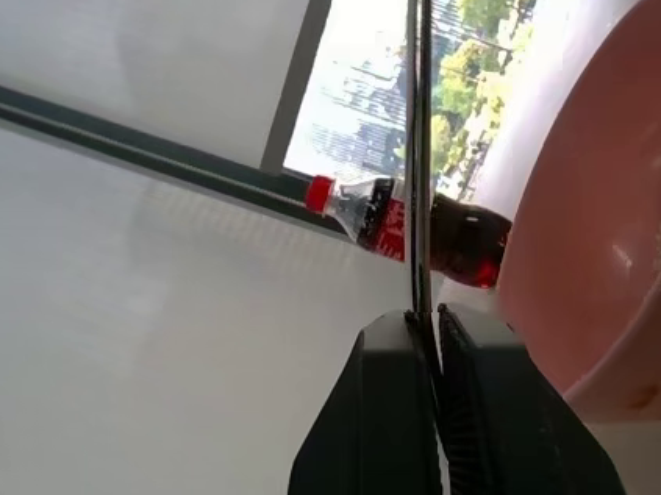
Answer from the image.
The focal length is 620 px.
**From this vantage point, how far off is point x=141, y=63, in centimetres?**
Approximately 85.5 centimetres

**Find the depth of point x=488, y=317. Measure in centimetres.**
Approximately 8.8 centimetres

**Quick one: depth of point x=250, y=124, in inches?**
Approximately 33.8 inches

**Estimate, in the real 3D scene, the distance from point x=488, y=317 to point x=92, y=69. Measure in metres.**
Approximately 0.886 metres

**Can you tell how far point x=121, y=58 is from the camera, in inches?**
Approximately 33.7 inches

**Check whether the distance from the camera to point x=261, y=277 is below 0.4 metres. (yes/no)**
No

